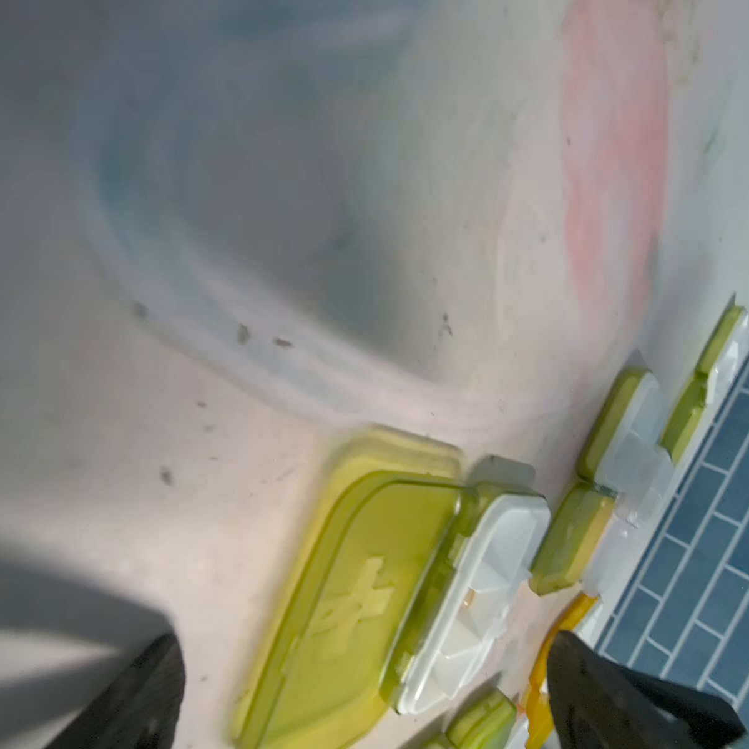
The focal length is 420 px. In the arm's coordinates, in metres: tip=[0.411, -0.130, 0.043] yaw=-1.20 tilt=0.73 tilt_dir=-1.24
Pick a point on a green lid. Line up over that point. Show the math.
Green lid: at (584, 513)
Spot straight below the gripper: (296, 563)
Gap right in the image ≈ 0.204 m
Gap up in the image ≈ -0.100 m, ignoring height (the point only appears above the landing spot because of the viewpoint)
Image right, in the arm's axes = (cos(yaw), sin(yaw)) = (cos(-1.20), sin(-1.20)) = (0.362, -0.932)
Image up, in the arm's axes = (-sin(yaw), cos(yaw)) = (0.932, 0.362)
Move = gap right × image right + gap up × image up = 0.204 × (0.362, -0.932) + (-0.100) × (0.932, 0.362) = (-0.019, -0.226) m
Target = tip + move = (0.411, -0.130) + (-0.019, -0.226) = (0.392, -0.356) m
Length of the move = √((-0.019)² + (-0.226)²) = 0.227 m
Already lined up (within 0.02 m)? 0.227 ≥ 0.02, so no
